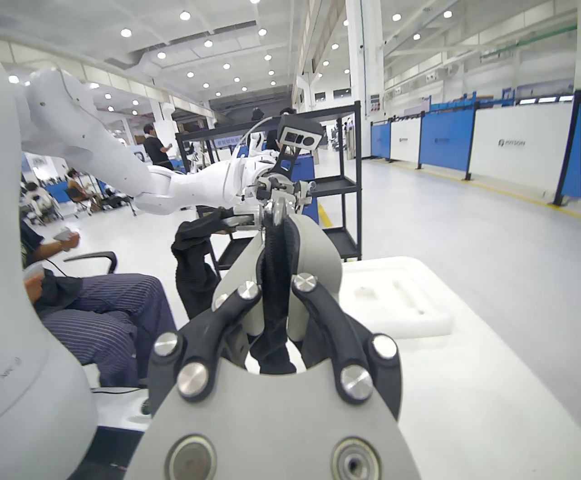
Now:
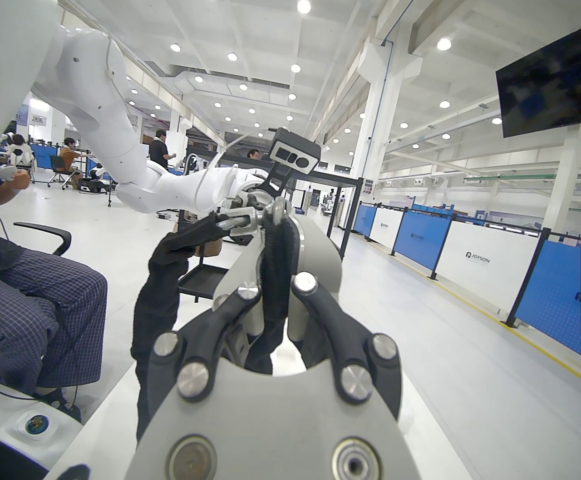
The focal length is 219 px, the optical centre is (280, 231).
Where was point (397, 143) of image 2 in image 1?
[395, 41]
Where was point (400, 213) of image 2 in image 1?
[418, 121]
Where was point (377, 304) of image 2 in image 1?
[412, 224]
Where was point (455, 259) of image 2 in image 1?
[488, 151]
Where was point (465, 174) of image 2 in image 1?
[480, 52]
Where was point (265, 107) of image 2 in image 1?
[238, 55]
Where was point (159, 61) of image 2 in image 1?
[117, 54]
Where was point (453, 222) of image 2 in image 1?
[478, 112]
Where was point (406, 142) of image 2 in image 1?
[405, 36]
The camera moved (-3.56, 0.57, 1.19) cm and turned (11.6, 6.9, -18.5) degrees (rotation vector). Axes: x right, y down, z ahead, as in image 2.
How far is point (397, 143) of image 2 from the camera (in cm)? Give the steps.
Same point in image 1: (395, 41)
Lens distortion: too large to triangulate
Depth: about 625.6 cm
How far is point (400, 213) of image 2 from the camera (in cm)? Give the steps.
Same point in image 1: (418, 121)
Lens distortion: too large to triangulate
Depth: about 461.1 cm
